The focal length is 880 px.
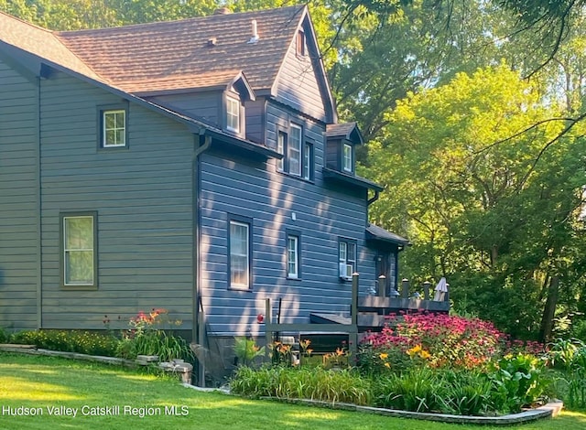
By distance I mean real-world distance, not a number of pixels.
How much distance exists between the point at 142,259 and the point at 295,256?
503 centimetres

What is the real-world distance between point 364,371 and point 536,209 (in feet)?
53.4

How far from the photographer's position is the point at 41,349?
16.5m

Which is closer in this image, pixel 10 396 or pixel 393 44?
pixel 10 396

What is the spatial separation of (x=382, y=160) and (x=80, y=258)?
1699cm

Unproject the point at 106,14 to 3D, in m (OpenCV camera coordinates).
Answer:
(-9.44, -10.18, 44.41)

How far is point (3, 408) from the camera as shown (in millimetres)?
9750

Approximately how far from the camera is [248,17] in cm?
2264

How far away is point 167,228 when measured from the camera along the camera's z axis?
57.1 ft

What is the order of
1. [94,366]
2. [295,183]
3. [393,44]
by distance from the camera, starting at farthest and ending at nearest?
[393,44] > [295,183] > [94,366]

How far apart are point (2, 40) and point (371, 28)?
2515cm

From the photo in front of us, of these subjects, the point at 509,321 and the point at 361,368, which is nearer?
the point at 361,368

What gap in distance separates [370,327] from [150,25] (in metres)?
11.9

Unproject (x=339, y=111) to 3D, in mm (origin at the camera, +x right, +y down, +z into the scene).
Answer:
(2240, -5035, 42469)

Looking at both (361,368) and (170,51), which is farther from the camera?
(170,51)

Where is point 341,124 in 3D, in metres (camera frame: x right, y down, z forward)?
(1.41, -2.65, 25.77)

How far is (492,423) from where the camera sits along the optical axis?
11.5 metres

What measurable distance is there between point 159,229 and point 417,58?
2603cm

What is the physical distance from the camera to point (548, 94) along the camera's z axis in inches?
1526

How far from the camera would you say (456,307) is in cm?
2992

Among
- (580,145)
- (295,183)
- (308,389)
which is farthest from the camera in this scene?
(580,145)

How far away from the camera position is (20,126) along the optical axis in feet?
60.6

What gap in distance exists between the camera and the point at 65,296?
17.9m
